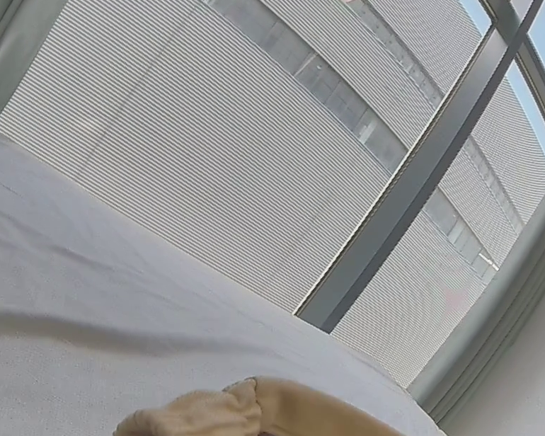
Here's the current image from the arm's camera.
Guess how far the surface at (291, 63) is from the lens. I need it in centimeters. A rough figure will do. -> 118 centimeters
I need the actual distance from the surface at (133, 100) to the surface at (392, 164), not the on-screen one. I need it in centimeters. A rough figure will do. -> 100 centimeters
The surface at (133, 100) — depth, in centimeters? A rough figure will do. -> 100 centimeters
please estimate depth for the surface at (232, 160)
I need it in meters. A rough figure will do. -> 1.18 meters
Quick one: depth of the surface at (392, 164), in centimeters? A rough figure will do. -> 145 centimeters
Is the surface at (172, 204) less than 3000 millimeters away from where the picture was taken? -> yes
